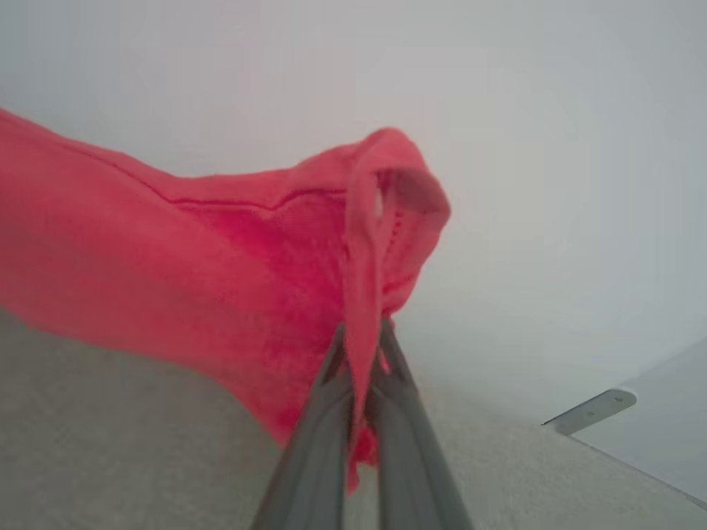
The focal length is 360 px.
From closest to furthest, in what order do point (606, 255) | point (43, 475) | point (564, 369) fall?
point (43, 475)
point (606, 255)
point (564, 369)

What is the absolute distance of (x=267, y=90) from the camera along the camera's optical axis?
0.28 metres

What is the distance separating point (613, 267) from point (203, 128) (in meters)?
0.38

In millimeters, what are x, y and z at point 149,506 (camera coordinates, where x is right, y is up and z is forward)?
(-105, -125, 183)

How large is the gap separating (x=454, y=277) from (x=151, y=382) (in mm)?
274

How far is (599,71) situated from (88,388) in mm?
368

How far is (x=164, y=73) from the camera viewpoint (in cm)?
29.3

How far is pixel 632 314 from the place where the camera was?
34.4cm

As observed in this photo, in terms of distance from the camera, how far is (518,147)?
0.27 meters

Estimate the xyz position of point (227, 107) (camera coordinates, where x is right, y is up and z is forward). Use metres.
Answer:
(-0.105, 0.131, 0.301)

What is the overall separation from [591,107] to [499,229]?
0.11m

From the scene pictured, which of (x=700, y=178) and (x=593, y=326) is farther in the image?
(x=593, y=326)

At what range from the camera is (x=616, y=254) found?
304 millimetres

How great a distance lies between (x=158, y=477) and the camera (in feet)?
0.63

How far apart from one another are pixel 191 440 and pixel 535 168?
0.30 meters

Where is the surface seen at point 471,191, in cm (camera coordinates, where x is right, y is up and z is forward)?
(9.7, 6.0, 29.8)

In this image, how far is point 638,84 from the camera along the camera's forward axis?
0.723 feet

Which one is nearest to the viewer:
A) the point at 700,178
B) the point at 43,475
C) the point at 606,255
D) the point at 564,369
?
the point at 43,475

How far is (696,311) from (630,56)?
0.25m

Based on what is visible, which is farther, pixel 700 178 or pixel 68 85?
pixel 68 85

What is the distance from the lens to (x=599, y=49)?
21.4cm

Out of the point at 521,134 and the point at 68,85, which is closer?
the point at 521,134

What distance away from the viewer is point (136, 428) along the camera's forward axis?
0.675 feet
